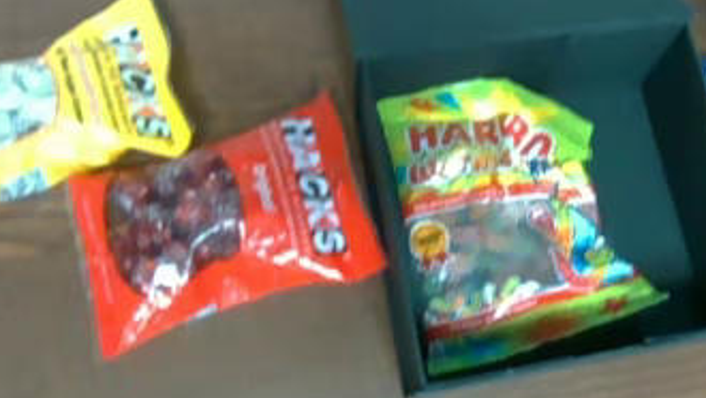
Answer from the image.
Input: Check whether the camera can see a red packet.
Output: yep
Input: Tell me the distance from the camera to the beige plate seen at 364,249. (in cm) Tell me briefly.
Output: I can't spot any beige plate.
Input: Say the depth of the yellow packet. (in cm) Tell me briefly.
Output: It's about 42.0 cm away.
